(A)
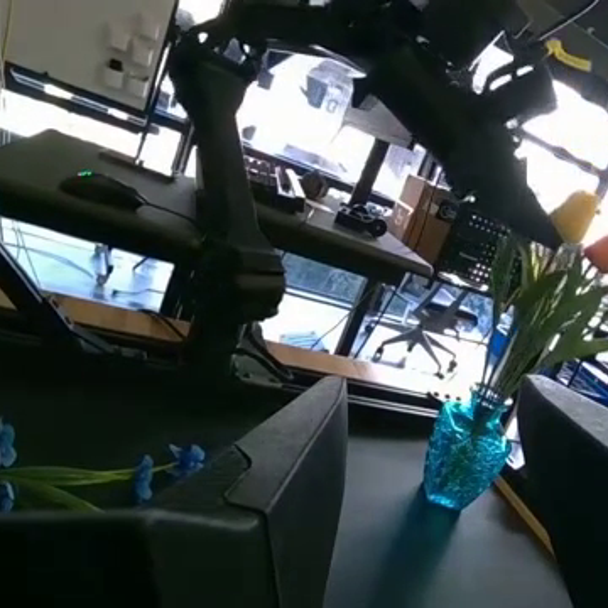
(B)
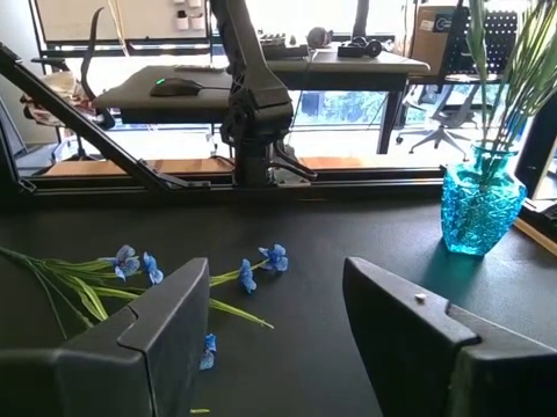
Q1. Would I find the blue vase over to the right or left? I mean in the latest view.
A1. right

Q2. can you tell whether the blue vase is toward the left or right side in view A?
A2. right

